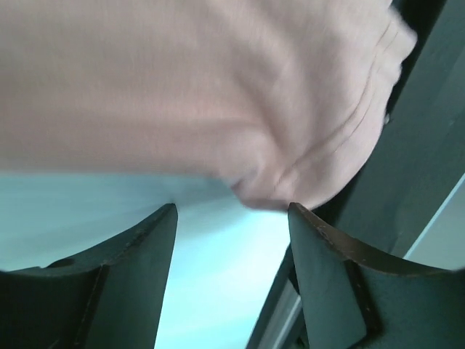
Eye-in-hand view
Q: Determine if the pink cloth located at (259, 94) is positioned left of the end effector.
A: no
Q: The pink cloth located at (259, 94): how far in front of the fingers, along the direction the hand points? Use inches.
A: 1.3 inches
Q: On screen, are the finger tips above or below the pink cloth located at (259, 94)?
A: below
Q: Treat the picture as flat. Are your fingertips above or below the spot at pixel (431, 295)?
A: above
